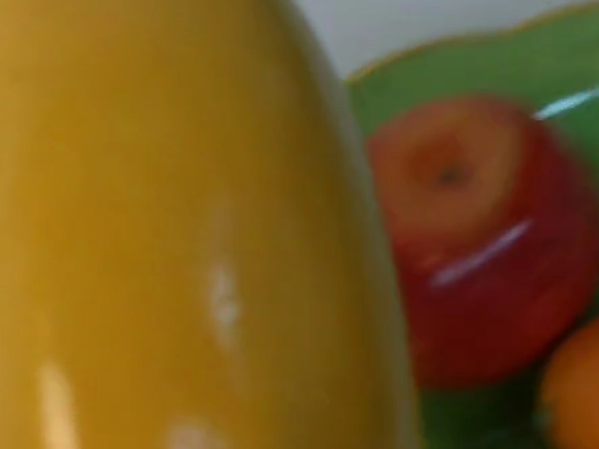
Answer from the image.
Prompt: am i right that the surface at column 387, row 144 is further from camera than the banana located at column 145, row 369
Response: Yep

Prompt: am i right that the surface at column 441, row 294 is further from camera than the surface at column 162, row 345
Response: Yep

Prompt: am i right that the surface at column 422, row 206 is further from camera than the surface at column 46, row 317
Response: Yep

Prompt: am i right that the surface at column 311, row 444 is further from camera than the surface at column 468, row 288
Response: Nope

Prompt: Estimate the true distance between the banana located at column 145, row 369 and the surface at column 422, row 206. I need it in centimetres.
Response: 25.2 centimetres

